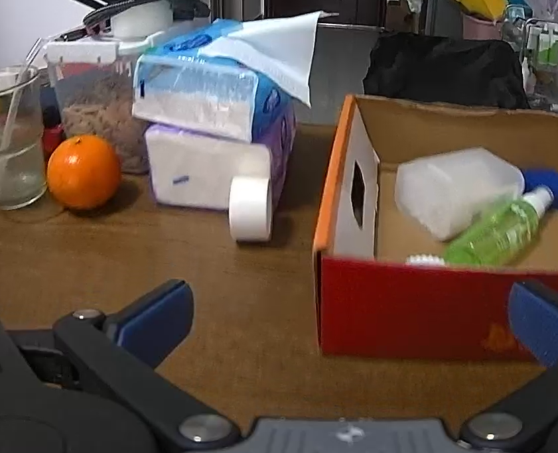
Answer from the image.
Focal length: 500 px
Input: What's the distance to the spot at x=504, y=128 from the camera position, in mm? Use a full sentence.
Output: The range from the camera to the spot at x=504, y=128 is 398 mm.
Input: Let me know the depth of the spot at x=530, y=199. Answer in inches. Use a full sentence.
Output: The depth of the spot at x=530, y=199 is 13.6 in.
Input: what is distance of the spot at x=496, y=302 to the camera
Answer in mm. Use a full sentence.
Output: Along the camera's viewing axis, the spot at x=496, y=302 is 224 mm out.
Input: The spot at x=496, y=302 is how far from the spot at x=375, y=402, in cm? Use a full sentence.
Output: The distance from the spot at x=375, y=402 to the spot at x=496, y=302 is 7.9 cm.
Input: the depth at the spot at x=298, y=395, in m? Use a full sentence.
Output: From the viewpoint of this photo, the spot at x=298, y=395 is 0.247 m away.
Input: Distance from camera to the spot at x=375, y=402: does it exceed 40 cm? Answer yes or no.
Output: No
